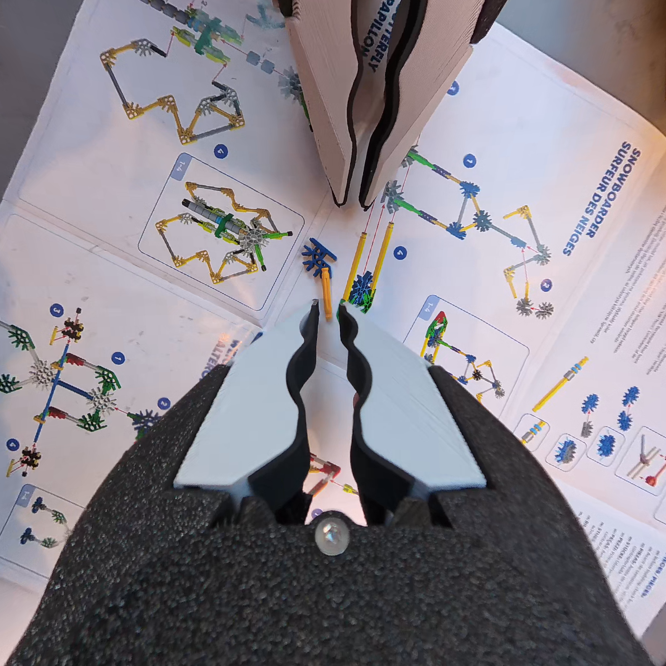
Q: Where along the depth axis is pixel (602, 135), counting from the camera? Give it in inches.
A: 6.4 in
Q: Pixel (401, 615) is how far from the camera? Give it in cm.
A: 4.2 cm
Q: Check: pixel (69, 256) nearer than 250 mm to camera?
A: yes
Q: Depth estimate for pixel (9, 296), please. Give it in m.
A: 0.158 m
